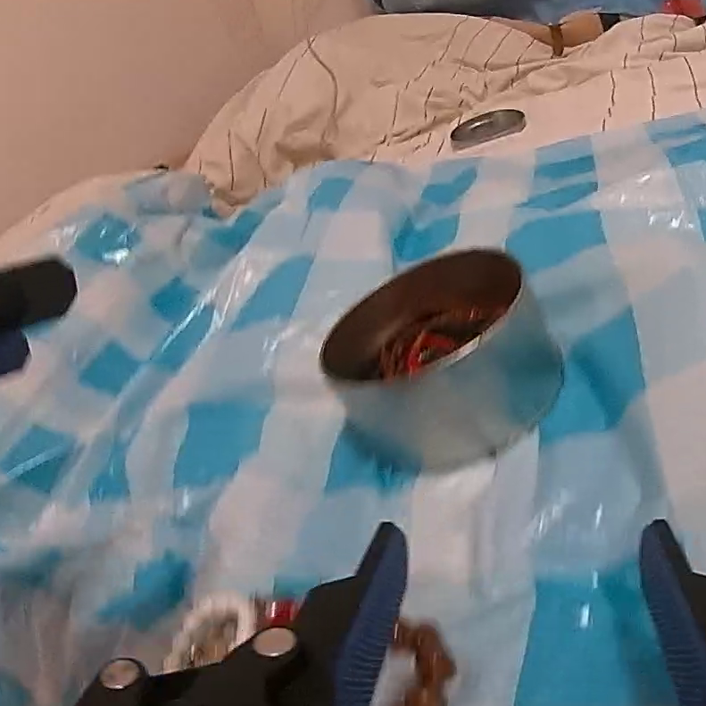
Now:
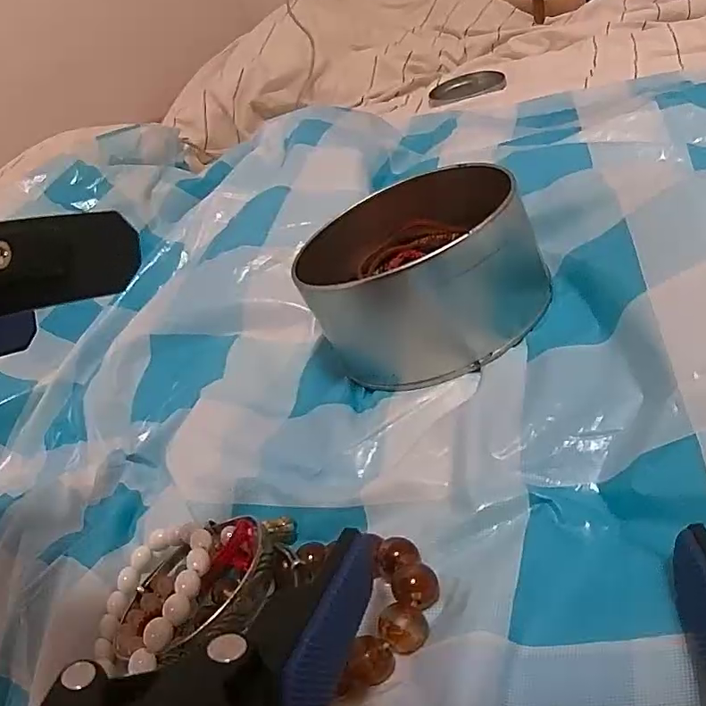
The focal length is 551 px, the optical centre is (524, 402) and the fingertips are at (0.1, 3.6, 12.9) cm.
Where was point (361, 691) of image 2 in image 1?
out of view
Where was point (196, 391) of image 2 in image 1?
[235, 461]
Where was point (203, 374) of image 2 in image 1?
[241, 444]
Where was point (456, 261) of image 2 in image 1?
[472, 360]
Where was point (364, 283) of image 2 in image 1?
[387, 382]
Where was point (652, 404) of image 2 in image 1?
[648, 502]
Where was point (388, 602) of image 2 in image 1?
[413, 681]
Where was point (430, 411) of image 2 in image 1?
[451, 498]
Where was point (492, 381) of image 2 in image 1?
[506, 470]
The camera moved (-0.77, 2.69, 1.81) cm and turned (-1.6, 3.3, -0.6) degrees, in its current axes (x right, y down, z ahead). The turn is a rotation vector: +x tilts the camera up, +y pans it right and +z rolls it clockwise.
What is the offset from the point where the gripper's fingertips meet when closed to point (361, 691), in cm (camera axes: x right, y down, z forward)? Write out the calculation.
Match in image 1: out of view, so can't triangulate
Depth ≈ 11.3 cm
Right of the camera ≈ -3.8 cm
Down from the camera ≈ 6.8 cm
From the fingertips = (right, down, depth) - fingertips = (-3.8, 6.8, 11.3) - (0.1, 3.6, 12.9) = (-3.9, 3.2, -1.6) cm
Between the fingers? no
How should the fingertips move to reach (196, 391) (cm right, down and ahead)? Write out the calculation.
Match in image 1: (235, 461)
Lens distortion: too large to triangulate
Depth ≈ 23.2 cm
Right of the camera ≈ -15.8 cm
Down from the camera ≈ -0.5 cm
From the fingertips = (right, down, depth) - fingertips = (-15.8, -0.5, 23.2) - (0.1, 3.6, 12.9) = (-15.9, -4.1, 10.3) cm
Between the fingers? no
